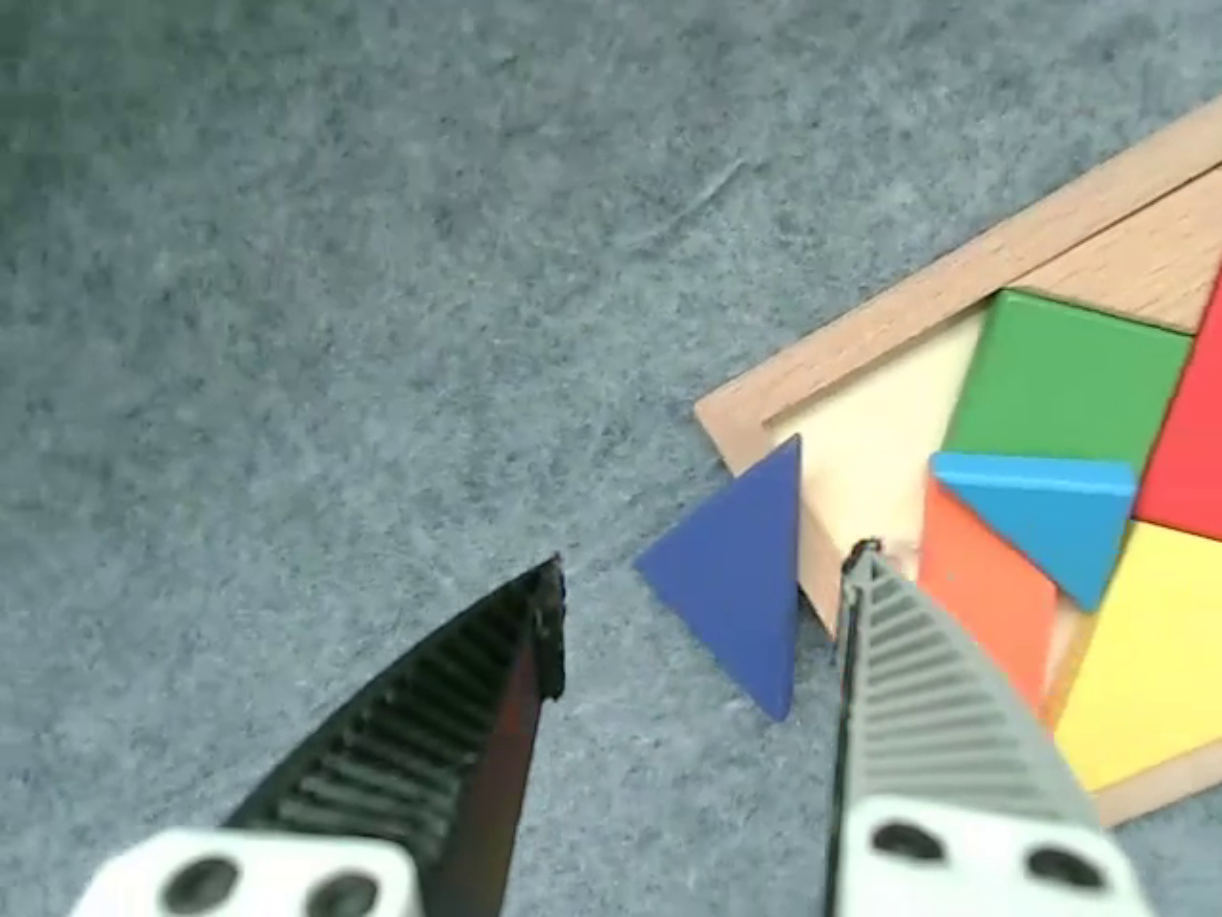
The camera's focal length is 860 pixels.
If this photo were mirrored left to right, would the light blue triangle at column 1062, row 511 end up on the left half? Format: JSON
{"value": "yes"}
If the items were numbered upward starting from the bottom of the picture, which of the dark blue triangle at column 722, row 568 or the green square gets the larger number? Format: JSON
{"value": "the green square"}
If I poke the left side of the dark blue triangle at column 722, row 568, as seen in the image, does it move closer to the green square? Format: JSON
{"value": "yes"}
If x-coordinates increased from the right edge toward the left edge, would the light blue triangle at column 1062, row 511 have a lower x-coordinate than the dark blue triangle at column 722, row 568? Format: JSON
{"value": "yes"}
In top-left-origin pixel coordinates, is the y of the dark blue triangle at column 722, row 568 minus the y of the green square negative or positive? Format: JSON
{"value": "positive"}
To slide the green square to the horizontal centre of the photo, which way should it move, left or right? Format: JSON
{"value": "left"}
